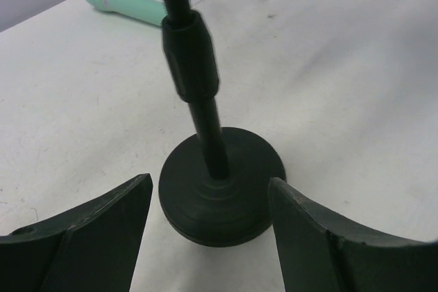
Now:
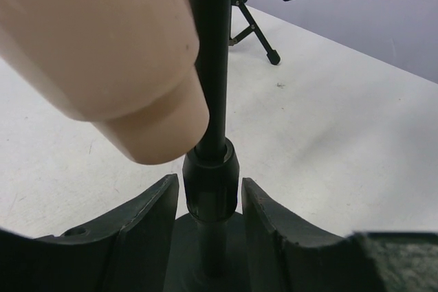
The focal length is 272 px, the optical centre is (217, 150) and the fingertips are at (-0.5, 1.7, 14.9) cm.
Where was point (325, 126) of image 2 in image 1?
[320, 45]
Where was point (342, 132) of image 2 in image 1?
[337, 48]
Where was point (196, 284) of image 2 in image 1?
[208, 188]
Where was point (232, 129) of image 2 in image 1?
[226, 63]
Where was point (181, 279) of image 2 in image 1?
[194, 187]
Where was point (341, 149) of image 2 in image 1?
[337, 63]
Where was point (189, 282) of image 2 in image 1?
[201, 188]
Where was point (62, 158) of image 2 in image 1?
[74, 112]
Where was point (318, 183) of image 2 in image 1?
[314, 96]
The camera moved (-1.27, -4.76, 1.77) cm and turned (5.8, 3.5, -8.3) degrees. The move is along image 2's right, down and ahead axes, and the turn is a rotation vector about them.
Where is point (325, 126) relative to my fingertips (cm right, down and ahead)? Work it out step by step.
Same point in image 1: (320, 45)
Lens distortion: small
Without the rotation = (320, 45) rotated by (-5.8, -3.5, 8.3) degrees = (310, 91)
Parallax in y = 91 - 126 = -35 px
Pixels from centre = 91 - 150 = -59 px
Depth = (focal length · move down - pixels from centre · move ahead) / parallax = (272 · (-4.76) - (-59) · 1.77) / (-35) = (-1294.72 - (-104.43)) / (-35) = -1190.29 / (-35) = 34.0 cm
Right of the camera ≈ 13.7 cm
Down from the camera ≈ -3.1 cm
Offset = (right, down, depth) - fingertips = (13.7, -3.1, 34.0) - (-0.5, 1.7, 14.9) = (14.2, -4.8, 19.1) cm
Would closing now pinch that exact spot? no
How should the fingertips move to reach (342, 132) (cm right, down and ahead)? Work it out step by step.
Same point in image 1: (337, 48)
Lens distortion: small
Without the rotation = (337, 48) rotated by (-5.8, -3.5, 8.3) degrees = (325, 96)
Parallax in y = 96 - 132 = -36 px
Pixels from centre = 96 - 150 = -54 px
Depth = (focal length · move down - pixels from centre · move ahead) / parallax = (272 · (-4.76) - (-54) · 1.77) / (-36) = (-1294.72 - (-95.58)) / (-36) = -1199.14 / (-36) = 33.3 cm
Right of the camera = (x - centre x) · depth / focal length = (342 - 217) · 33.3 / 272 = 15.3 cm
Down from the camera = (y - centre y) · depth / focal length = (132 - 150) · 33.3 / 272 = -2.2 cm
Offset = (right, down, depth) - fingertips = (15.3, -2.2, 33.3) - (-0.5, 1.7, 14.9) = (15.8, -3.9, 18.4) cm
Would closing now pinch that exact spot? no
